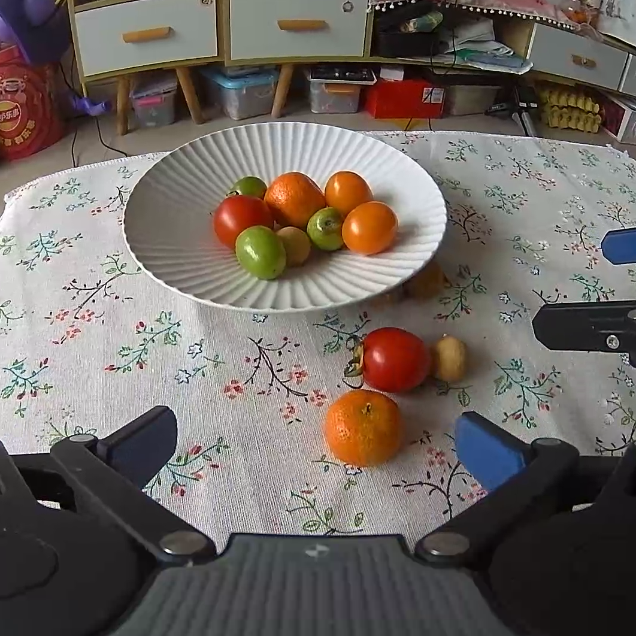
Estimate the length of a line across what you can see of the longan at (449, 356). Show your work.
Physical span ≈ 2.5 cm
Endpoints: (449, 336), (450, 384)
Span in the image = √((450 − 449)² + (384 − 336)²) = 48 px
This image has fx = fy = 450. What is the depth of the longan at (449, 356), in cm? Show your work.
Depth = focal length × physical span / span in the image = 450 × 2.5 / 48 = 23.4 cm
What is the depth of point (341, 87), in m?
1.150
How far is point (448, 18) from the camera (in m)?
1.035
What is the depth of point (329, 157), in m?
0.336
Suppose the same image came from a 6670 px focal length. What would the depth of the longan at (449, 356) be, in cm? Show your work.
Depth = focal length × physical span / span in the image = 6670 × 2.5 / 48 = 347.4 cm
